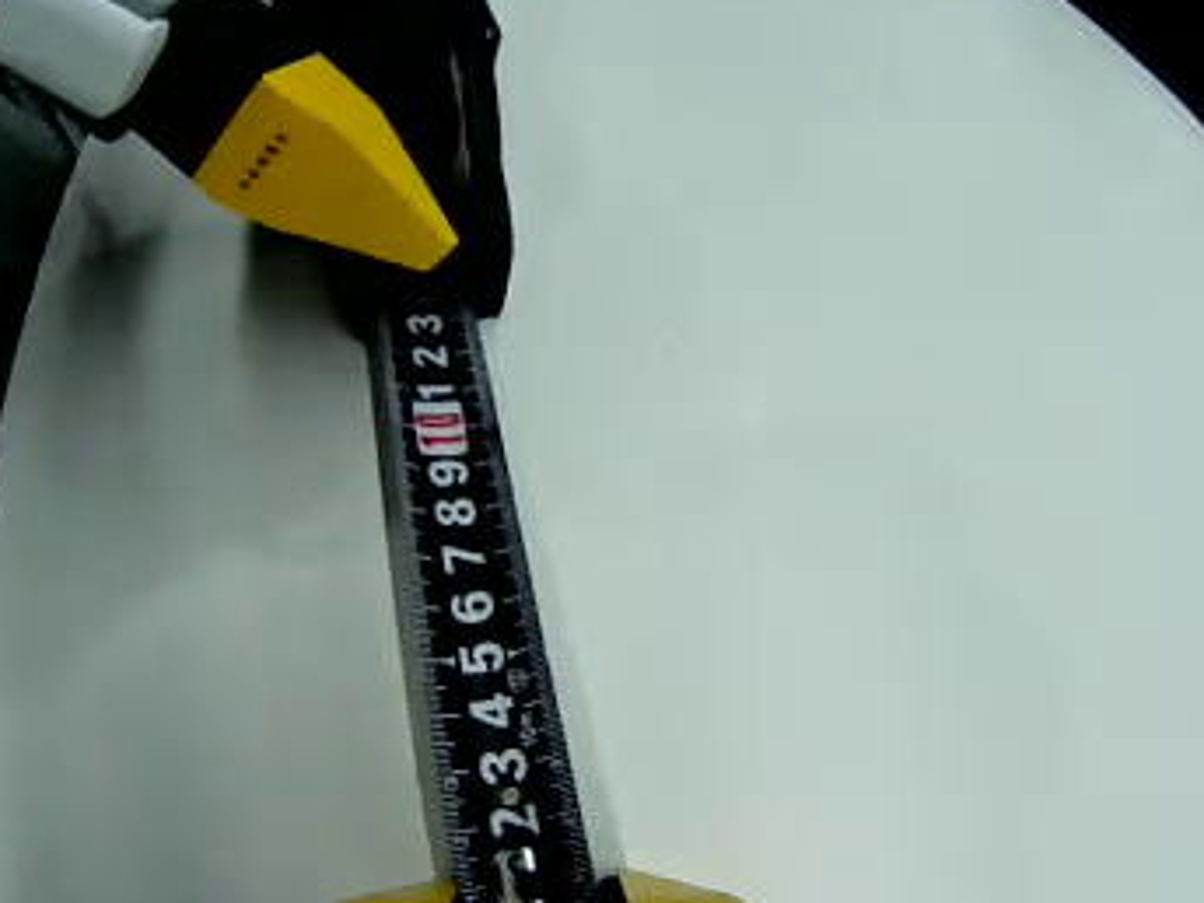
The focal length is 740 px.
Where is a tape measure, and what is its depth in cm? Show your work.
Pixel: (481, 691)
Edge pixels: (404, 638), (538, 610)
Span in pixels = √((538 − 404)² + (638 − 610)²) = 137 px
Real span ≈ 2.4 cm
Depth = focal length × real span / span in pixels = 740 × 2.4 / 137 = 13.0 cm
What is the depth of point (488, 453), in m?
0.147
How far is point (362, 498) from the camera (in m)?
0.159
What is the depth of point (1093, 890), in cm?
11.3
